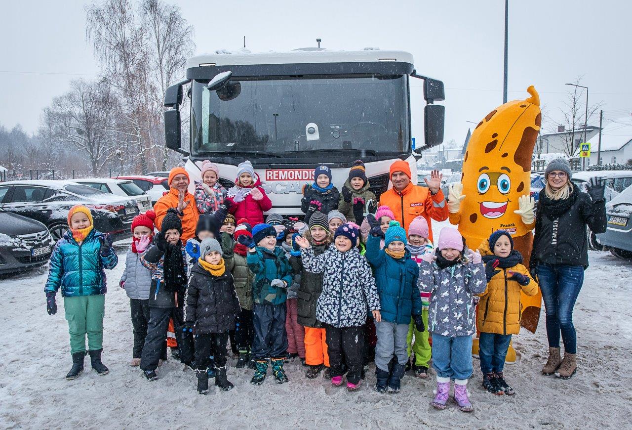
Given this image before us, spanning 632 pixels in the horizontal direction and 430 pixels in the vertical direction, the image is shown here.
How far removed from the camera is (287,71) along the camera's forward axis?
4.94 meters

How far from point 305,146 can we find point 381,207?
1.37 meters

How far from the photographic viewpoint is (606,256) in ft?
29.8

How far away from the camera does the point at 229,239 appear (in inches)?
162

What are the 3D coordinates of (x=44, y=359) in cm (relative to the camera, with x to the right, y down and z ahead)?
(-287, 153, 438)

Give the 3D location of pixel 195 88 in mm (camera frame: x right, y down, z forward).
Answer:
(-1481, -1553, 5086)

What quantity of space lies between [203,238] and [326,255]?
1145 mm

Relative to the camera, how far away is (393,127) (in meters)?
4.92

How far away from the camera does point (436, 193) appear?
415cm

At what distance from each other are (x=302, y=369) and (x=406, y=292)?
132 centimetres

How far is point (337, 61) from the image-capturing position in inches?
194

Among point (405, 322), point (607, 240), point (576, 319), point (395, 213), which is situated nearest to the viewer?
point (405, 322)

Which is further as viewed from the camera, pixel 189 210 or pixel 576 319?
pixel 576 319

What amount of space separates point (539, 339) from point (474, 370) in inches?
49.6

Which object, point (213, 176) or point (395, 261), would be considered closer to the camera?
point (395, 261)

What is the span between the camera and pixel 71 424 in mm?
3215

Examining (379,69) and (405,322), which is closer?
(405,322)

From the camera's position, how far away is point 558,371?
3.84 meters

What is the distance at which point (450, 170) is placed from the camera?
76.6 metres

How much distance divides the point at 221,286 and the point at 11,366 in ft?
8.17

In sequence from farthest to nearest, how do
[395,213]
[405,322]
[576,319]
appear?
[576,319] > [395,213] > [405,322]

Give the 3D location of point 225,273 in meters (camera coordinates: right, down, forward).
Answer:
(-0.82, 0.53, 3.77)

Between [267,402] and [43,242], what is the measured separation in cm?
675
